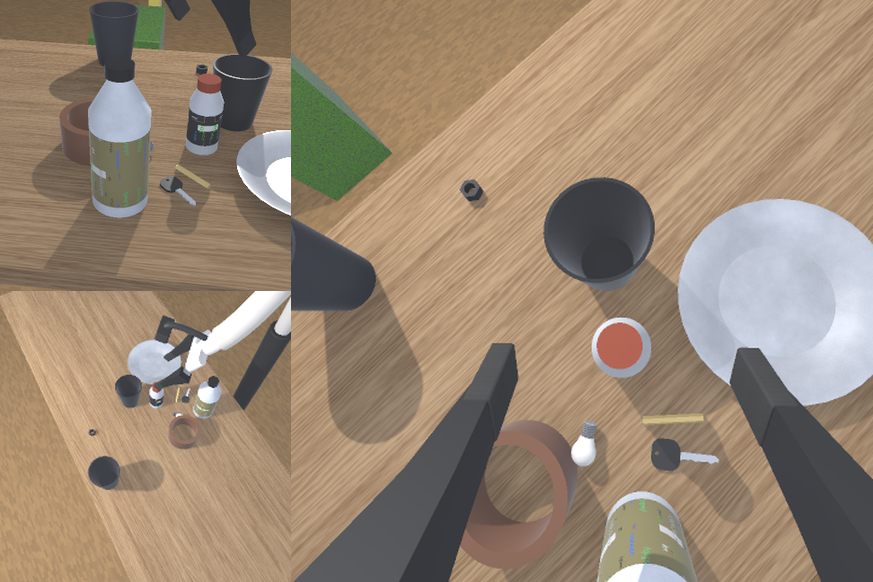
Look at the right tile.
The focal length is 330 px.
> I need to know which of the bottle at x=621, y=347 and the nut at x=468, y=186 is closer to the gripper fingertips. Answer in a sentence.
Pretty sure it's the bottle.
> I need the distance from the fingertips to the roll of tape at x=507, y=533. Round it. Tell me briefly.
0.23 m away.
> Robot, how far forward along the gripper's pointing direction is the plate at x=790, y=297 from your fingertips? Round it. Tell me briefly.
The plate at x=790, y=297: 0.16 m.
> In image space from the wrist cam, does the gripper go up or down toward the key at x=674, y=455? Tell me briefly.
Down, in its own frame.
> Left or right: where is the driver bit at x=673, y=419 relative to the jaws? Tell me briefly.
Right, that's it.
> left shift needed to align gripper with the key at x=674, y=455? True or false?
false
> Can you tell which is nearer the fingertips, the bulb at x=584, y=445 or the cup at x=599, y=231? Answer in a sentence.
That would be the bulb.
